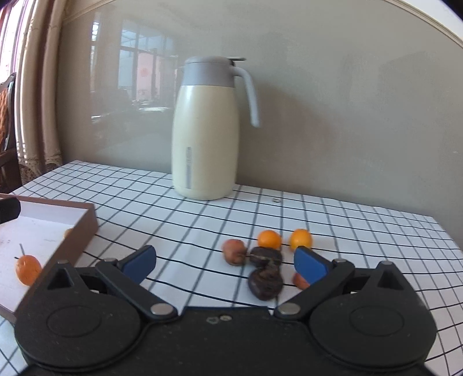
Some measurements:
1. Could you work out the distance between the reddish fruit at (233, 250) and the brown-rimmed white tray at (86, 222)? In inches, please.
8.4 in
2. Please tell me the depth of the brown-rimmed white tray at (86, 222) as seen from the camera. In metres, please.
0.264 m
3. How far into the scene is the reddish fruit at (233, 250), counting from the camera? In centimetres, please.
26.1 cm
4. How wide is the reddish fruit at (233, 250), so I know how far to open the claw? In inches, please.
1.2 in
